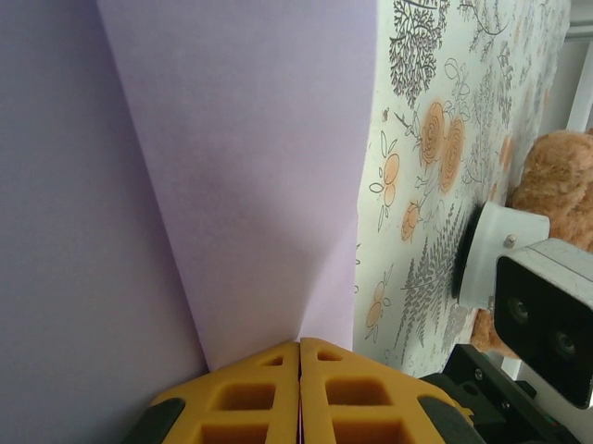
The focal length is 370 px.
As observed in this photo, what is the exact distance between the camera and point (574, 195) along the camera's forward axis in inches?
14.21

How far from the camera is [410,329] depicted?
20.5 cm

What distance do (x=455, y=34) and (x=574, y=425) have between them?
16.5cm

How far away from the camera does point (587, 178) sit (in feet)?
1.107

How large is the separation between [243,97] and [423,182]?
0.395 ft

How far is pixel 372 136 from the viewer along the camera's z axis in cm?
11.4

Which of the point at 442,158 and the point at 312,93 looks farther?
the point at 442,158

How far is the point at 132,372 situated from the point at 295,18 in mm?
72

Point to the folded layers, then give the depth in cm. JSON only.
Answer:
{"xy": [251, 166], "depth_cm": 7.2}

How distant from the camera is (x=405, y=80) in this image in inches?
4.89

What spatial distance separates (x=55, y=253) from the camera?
0.158 feet

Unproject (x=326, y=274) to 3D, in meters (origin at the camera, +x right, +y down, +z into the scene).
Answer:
(0.010, 0.015, 0.103)

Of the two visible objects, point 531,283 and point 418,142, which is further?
point 418,142

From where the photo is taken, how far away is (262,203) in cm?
7.7

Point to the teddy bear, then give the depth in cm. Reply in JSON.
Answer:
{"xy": [556, 177], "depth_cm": 34.1}

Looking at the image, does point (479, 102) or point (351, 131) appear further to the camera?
point (479, 102)

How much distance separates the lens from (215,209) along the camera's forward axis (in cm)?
6.9

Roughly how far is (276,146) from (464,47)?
0.142m

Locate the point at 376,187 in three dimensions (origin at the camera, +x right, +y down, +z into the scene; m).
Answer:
(0.029, -0.012, 0.125)
